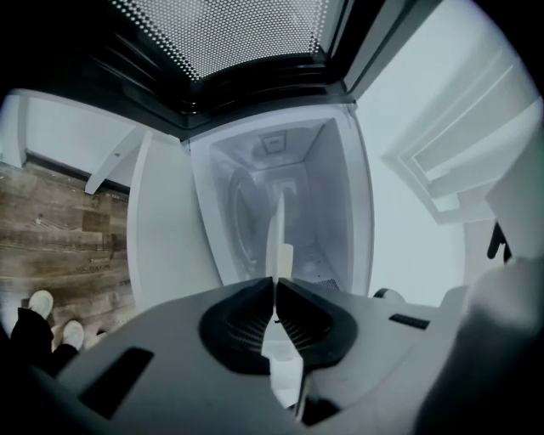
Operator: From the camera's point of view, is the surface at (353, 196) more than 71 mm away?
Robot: Yes
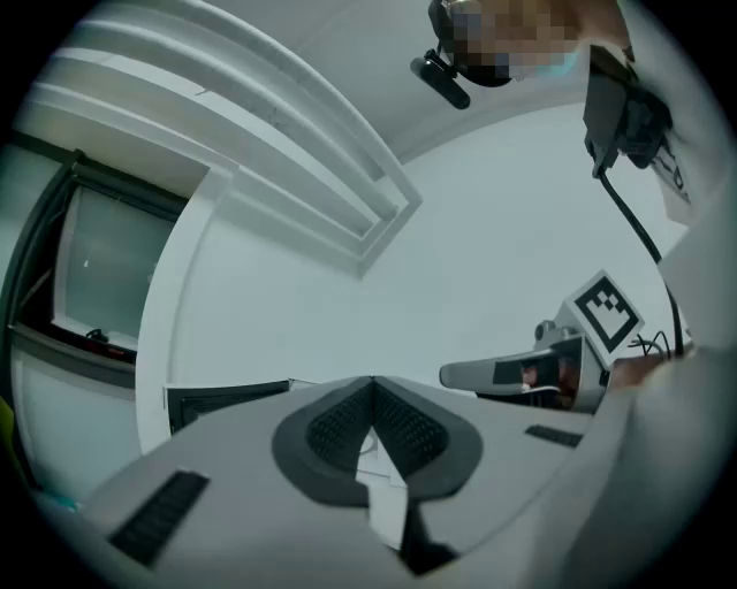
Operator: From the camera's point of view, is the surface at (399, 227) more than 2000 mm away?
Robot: No
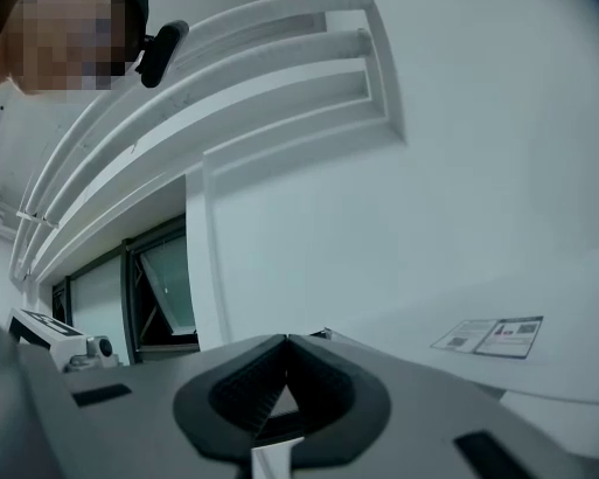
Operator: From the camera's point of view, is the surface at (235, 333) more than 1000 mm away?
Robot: No
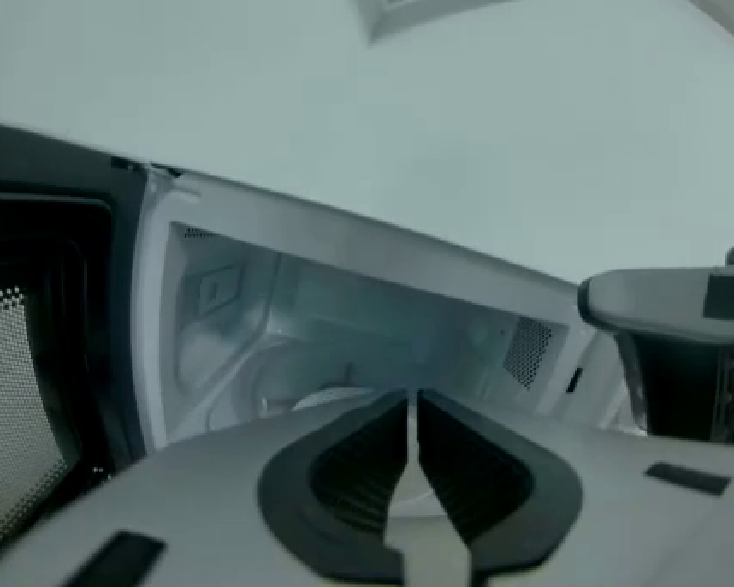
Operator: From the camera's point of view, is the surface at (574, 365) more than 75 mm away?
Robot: Yes
